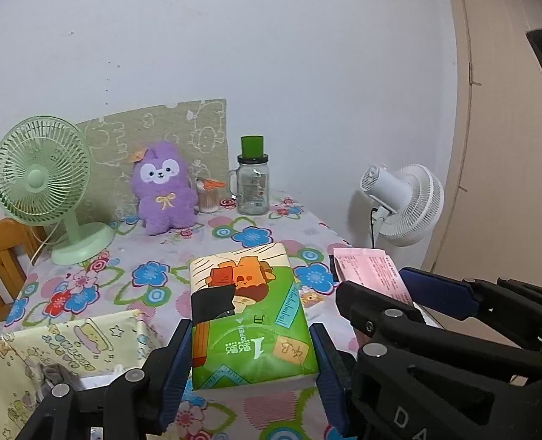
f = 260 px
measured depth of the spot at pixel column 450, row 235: 109.3 cm
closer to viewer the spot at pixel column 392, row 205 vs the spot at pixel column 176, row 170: The spot at pixel column 176, row 170
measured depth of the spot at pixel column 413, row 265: 131.1 cm
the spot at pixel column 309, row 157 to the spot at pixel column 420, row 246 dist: 89.4 cm
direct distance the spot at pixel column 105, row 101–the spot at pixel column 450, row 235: 146.7 cm
